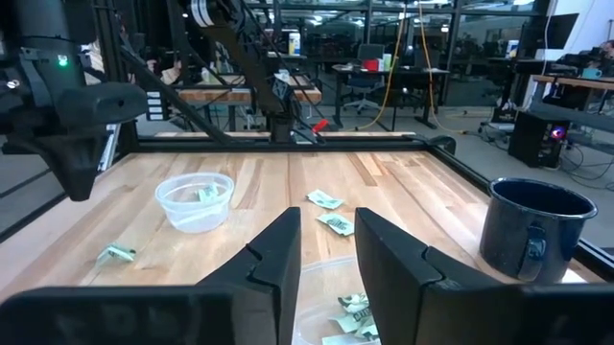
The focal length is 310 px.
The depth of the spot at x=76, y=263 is 364 millimeters.
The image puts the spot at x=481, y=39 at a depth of 3949 millimeters.
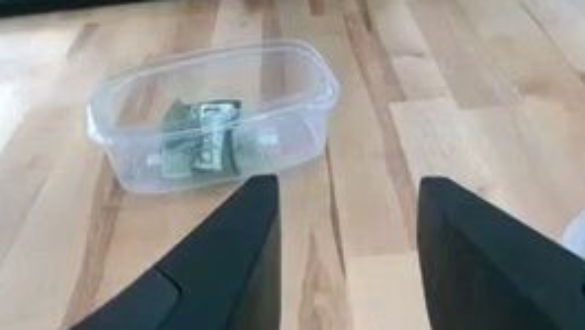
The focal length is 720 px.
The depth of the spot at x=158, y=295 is 69 millimeters.
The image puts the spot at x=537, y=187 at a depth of 359 millimeters.
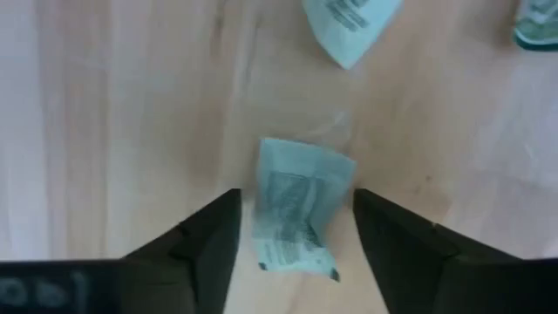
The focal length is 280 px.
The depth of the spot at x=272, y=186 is 107 millimeters.
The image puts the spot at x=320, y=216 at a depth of 108 millimeters.
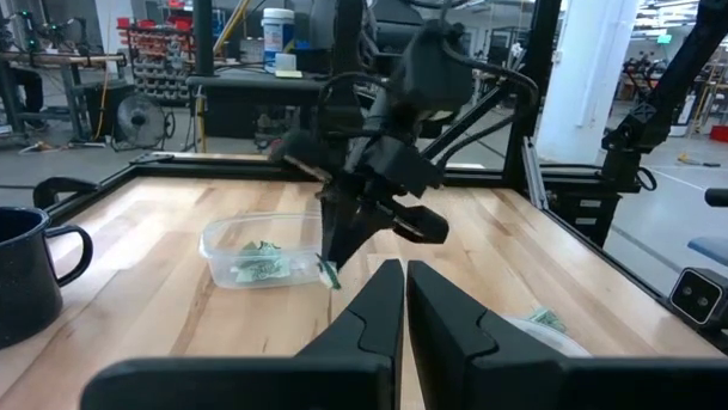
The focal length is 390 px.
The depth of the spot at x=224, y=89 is 993 millimeters.
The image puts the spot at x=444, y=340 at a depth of 69 millimeters.
